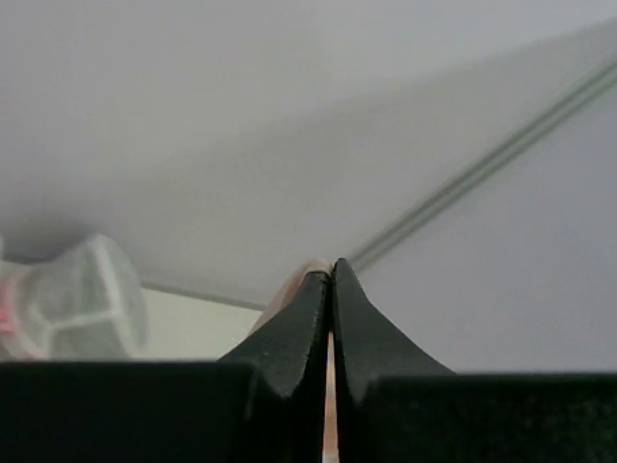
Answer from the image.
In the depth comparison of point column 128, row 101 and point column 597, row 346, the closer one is point column 128, row 101.
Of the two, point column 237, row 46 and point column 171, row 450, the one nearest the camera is point column 171, row 450.
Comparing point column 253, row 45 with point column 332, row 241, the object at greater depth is point column 332, row 241.
